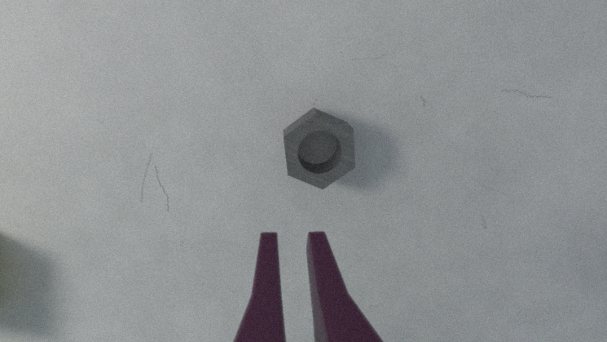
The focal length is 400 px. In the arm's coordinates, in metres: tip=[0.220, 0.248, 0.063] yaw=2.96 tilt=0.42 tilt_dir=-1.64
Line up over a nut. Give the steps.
Nut: pixel (327, 167)
Going straight down, the gripper lands at: (285, 156)
Gap right in the picture ≈ 0.021 m
Gap up in the picture ≈ -0.002 m
Picture right, in the arm's axes = (cos(yaw), sin(yaw)) = (cos(2.96), sin(2.96)) = (-0.984, 0.181)
Picture up, in the arm's axes = (-sin(yaw), cos(yaw)) = (-0.181, -0.984)
Move = gap right × picture right + gap up × picture up = 0.021 × (-0.984, 0.181) + (-0.002) × (-0.181, -0.984) = (-0.020, 0.006) m
New position = tip + move = (0.220, 0.248) + (-0.020, 0.006) = (0.200, 0.254) m
Length of the move = √((-0.020)² + 0.006²) = 0.021 m
Already lined up (within 0.02 m)? 0.021 ≥ 0.02, so no
